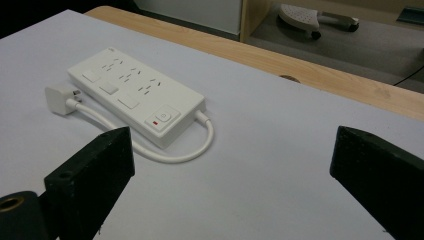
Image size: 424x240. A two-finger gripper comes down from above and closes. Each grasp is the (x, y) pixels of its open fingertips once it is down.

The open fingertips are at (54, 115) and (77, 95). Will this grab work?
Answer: Yes

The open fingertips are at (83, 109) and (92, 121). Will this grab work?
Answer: No

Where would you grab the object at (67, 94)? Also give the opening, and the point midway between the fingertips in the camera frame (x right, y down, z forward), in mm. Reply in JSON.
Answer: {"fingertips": [[79, 123], [95, 107]], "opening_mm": 31, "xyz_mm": [-170, -6, 298]}

